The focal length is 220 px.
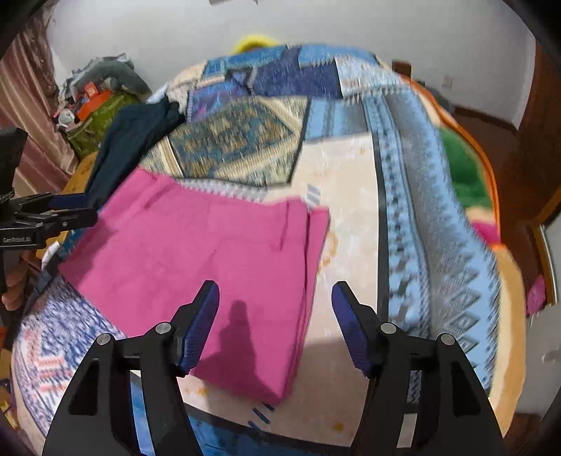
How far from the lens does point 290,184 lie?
8.98 inches

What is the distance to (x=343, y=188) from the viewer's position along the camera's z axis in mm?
202

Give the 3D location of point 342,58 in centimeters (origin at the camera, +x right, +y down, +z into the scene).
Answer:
(14.3, -36.4, 32.9)

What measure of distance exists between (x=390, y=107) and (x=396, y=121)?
37mm

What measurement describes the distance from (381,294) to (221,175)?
0.212 m

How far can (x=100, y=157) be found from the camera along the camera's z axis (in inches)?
13.93

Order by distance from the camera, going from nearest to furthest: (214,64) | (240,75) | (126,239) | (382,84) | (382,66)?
(126,239) → (382,84) → (382,66) → (240,75) → (214,64)

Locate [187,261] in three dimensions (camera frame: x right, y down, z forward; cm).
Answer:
(-7.2, 2.3, 16.9)

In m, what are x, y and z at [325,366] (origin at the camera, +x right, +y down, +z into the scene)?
(0.032, 0.084, 0.116)

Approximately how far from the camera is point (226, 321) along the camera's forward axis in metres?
0.134

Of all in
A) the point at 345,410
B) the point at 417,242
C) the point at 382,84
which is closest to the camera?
the point at 345,410

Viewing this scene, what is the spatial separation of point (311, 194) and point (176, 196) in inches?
5.74

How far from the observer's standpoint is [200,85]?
1.578 feet

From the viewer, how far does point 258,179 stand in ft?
0.815

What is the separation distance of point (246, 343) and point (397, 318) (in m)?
0.095

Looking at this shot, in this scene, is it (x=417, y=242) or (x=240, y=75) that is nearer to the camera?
(x=417, y=242)

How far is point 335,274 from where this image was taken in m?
0.149

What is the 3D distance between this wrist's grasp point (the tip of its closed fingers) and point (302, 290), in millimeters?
23

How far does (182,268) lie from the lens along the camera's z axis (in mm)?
164

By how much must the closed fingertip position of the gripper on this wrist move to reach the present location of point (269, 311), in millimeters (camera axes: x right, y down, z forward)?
(-4, 15, 7)

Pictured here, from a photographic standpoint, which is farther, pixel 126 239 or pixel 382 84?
pixel 382 84

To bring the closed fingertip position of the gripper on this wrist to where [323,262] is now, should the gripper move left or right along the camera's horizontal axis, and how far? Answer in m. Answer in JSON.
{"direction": "right", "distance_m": 0.036}

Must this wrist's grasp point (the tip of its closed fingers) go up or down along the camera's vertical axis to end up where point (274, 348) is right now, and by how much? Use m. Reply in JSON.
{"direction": "down", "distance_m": 0.035}

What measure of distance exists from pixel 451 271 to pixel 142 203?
0.958 ft

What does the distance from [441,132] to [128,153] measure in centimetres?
48.0

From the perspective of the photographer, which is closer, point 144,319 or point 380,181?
point 144,319

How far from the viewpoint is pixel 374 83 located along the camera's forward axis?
27.1cm
